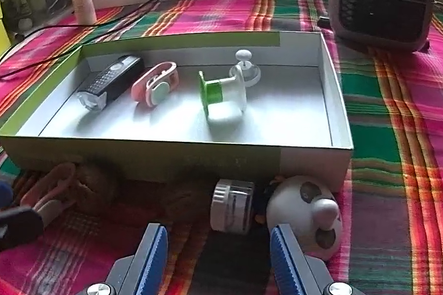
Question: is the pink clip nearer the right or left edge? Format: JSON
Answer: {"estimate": "left"}

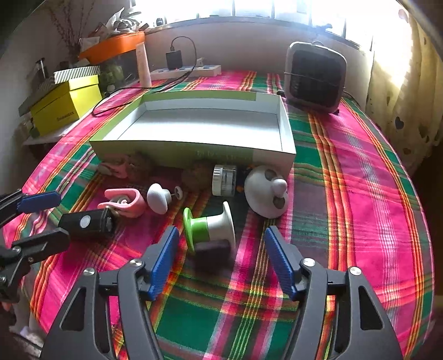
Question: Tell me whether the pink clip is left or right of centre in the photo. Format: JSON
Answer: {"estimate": "left"}

